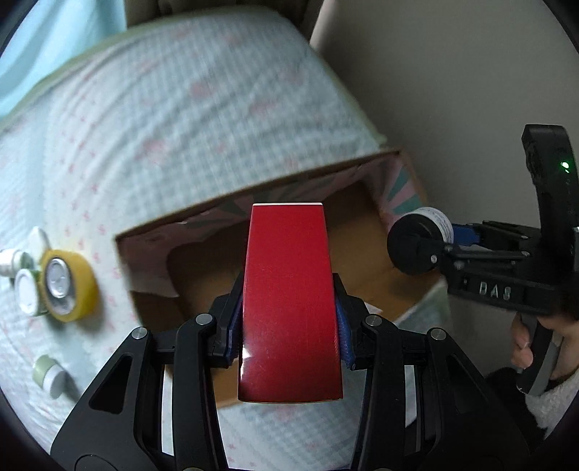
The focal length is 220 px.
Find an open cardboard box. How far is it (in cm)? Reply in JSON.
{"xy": [405, 164], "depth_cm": 23.1}
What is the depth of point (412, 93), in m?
0.40
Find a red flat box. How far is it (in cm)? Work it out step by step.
Pixel: (290, 301)
Edges: (242, 304), (335, 302)
Span in the image = sqrt((335 - 242)^2 + (304 - 302)^2) = 93 px
Physical span: about 3.9 cm
Distance from the camera = focal length * physical span / span in the image = 220 * 3.9 / 93 = 9.2 cm
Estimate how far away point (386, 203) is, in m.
0.29
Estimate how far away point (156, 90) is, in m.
0.27
